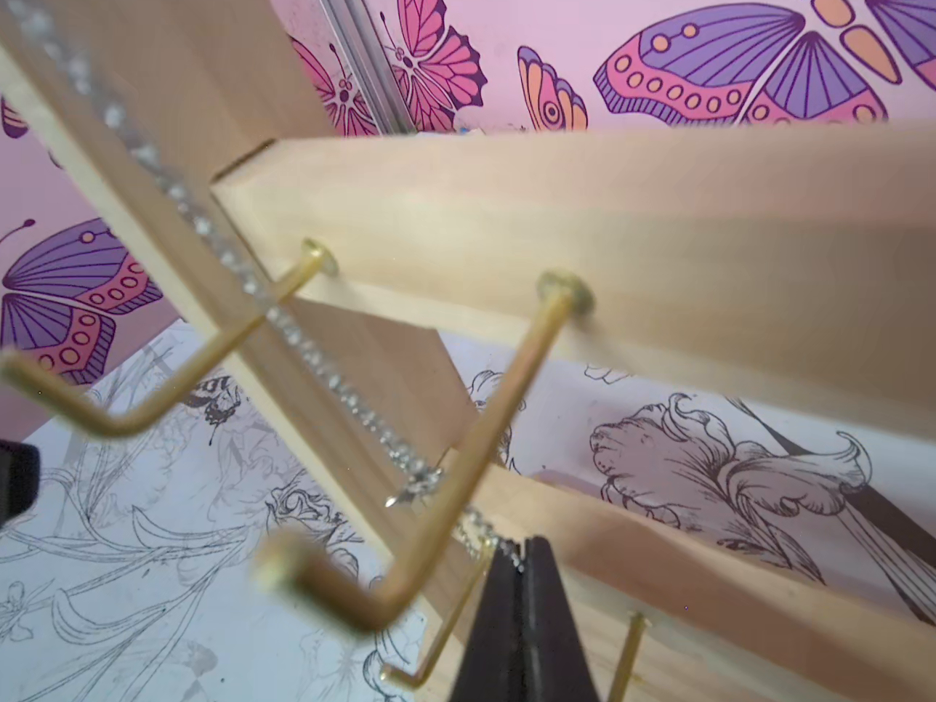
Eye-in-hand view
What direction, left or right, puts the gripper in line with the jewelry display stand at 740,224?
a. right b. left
a
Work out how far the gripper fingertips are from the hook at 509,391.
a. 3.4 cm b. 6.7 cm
b
